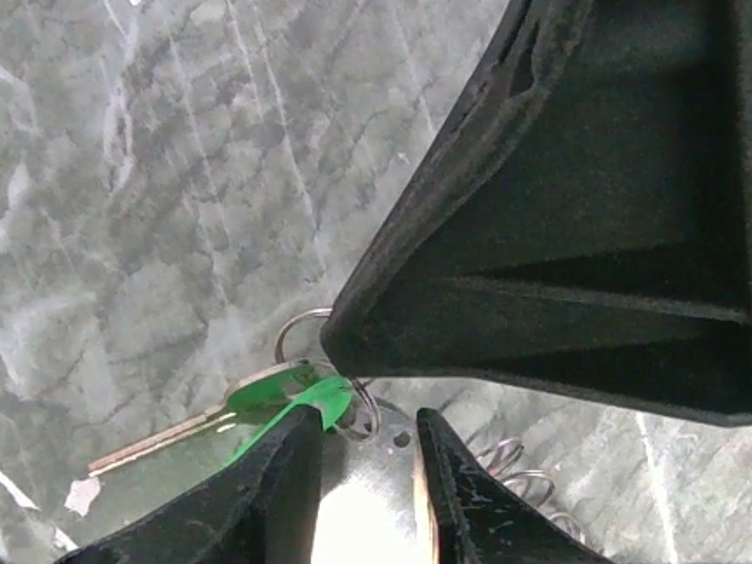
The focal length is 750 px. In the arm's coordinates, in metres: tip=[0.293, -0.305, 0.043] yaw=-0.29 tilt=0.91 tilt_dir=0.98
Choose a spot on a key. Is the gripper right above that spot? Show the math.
Key: at (261, 391)
Going straight down, the gripper lands at: (326, 401)
Gap right in the image ≈ -0.016 m
Gap up in the image ≈ 0.002 m
Image right, in the arm's axes = (cos(yaw), sin(yaw)) = (cos(-0.29), sin(-0.29)) = (0.958, -0.286)
Image up, in the arm's axes = (-sin(yaw), cos(yaw)) = (0.286, 0.958)
Move = gap right · image right + gap up · image up = -0.016 · (0.958, -0.286) + 0.002 · (0.286, 0.958) = (-0.015, 0.006) m
New position = tip + move = (0.293, -0.305) + (-0.015, 0.006) = (0.278, -0.299) m
Length of the move = √((-0.015)² + 0.006²) = 0.016 m
Lined up (within 0.02 m)? 0.016 < 0.02, so yes
